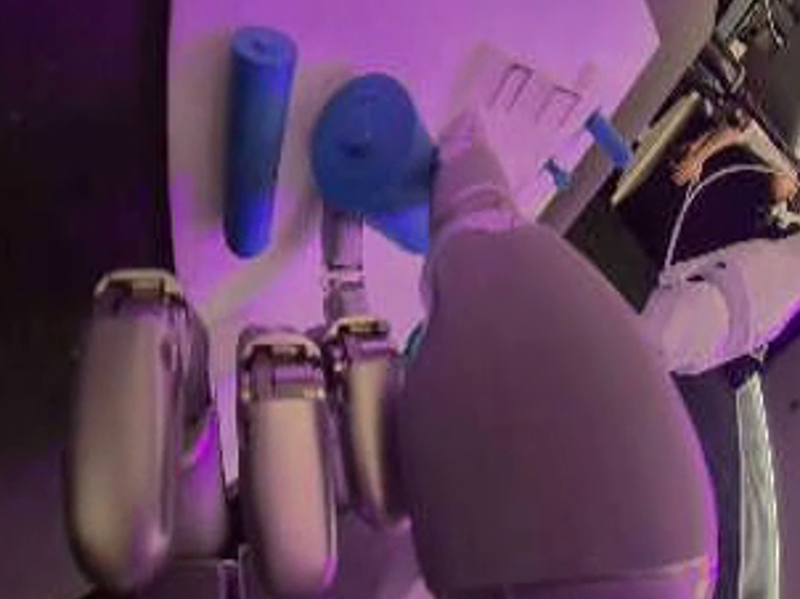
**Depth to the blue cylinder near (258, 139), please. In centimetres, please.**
7.2 cm.

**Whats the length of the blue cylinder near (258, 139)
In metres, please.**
Maybe 0.049 m.

